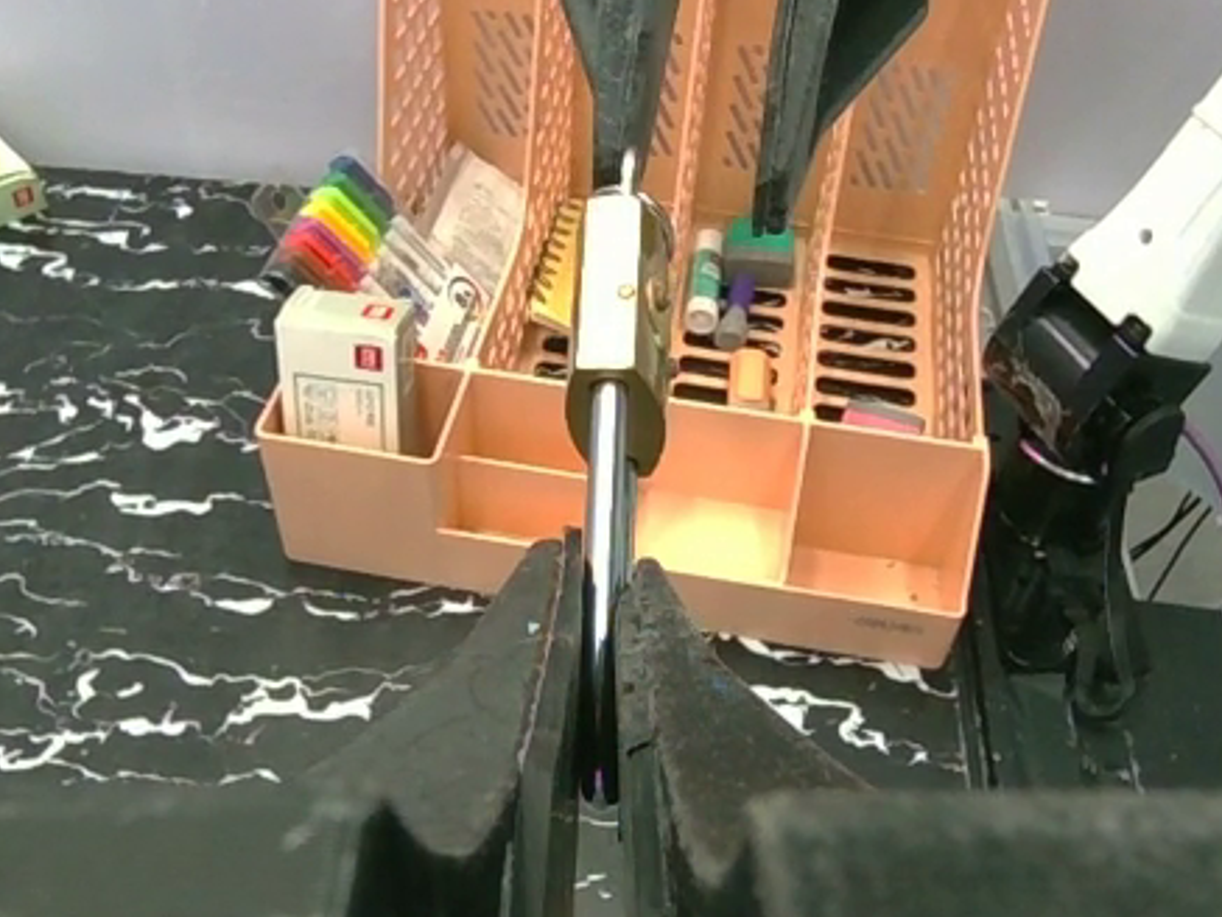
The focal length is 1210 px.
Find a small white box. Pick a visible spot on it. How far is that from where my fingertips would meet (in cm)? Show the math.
Where the fingertips would meet: pixel (596, 575), depth: about 14.9 cm
Small white box: pixel (345, 334), depth: about 52.6 cm
Ahead = object depth - fingertip depth = 52.6 - 14.9 = 37.7 cm
Right of the fingertips: about -11.5 cm
Down from the fingertips: about -6.0 cm
Distance = sqrt(ahead^2 + right^2 + down^2) = sqrt(37.7^2 + (-11.5)^2 + (-6.0)^2) = 39.9 cm
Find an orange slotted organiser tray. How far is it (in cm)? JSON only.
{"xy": [806, 515], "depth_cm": 59.4}
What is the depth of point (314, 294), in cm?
54.3
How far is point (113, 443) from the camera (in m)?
0.65
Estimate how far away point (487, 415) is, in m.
0.58
